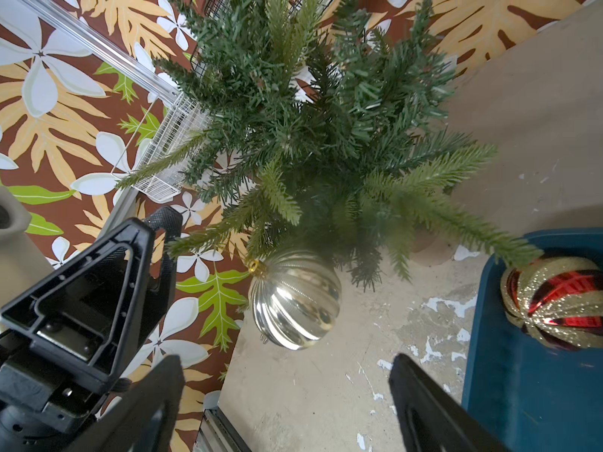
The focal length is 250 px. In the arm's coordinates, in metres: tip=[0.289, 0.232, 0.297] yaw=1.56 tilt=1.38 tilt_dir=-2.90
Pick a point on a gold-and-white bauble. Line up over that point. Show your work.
Gold-and-white bauble: at (294, 294)
Going straight down, the gripper lands at: (545, 447)
Offset right in the picture: about -0.038 m
Offset up in the picture: about 0.062 m
Picture right, in the arm's axes = (cos(yaw), sin(yaw)) = (cos(1.56), sin(1.56)) = (0.011, 1.000)
Picture up, in the arm's axes = (-sin(yaw), cos(yaw)) = (-1.000, 0.011)
Move = offset right * picture right + offset up * picture up = -0.038 * (0.011, 1.000) + 0.062 * (-1.000, 0.011) = (-0.062, -0.037) m
Target = tip + move = (0.289, 0.232) + (-0.062, -0.037) = (0.227, 0.195) m
Distance to move = sqrt((-0.062)^2 + (-0.037)^2) = 0.072 m
Already lined up (within 0.02 m)? 0.072 >= 0.02, so no
